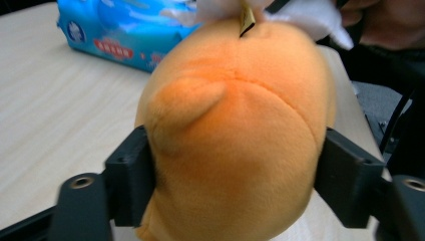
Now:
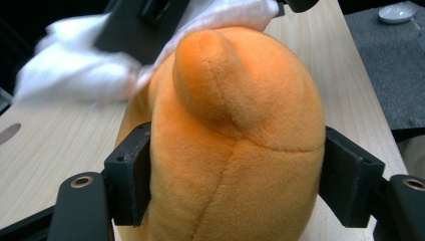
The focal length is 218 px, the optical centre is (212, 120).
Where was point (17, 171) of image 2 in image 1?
out of view
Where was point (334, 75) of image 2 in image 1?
[339, 108]
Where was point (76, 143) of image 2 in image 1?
[69, 90]
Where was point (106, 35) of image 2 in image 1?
out of view
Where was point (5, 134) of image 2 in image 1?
out of view
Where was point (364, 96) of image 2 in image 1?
[362, 131]
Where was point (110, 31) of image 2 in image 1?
out of view
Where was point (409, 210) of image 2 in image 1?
on the gripper
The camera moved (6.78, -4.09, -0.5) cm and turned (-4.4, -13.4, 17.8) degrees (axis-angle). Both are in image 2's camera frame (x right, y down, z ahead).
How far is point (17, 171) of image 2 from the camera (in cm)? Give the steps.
Same point in image 1: out of view, so can't triangulate
Depth ≈ 27.9 cm
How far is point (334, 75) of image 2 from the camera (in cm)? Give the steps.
Same point in image 1: (339, 108)
Lens distortion: small
Without the rotation = (339, 108) rotated by (4.4, 13.4, -17.8) degrees = (406, 32)
Parallax in x = 406 − 334 = 72 px
Pixels from centre = 406 − 212 = 194 px
Depth = (focal length × move right − pixels from centre × move ahead) / parallax = (218 × 6.78 − 194 × (-0.5)) / 72 = (1478.04 − (-97)) / 72 = 1575.04 / 72 = 21.9 cm
